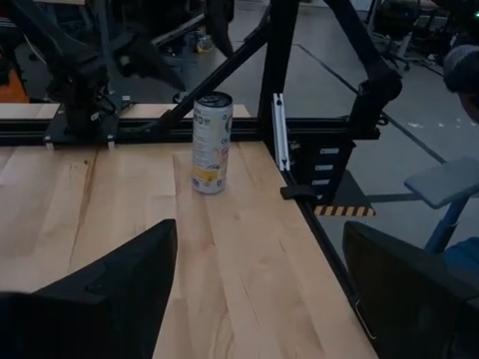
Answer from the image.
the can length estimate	16 centimeters
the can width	5 centimeters
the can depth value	45 centimeters
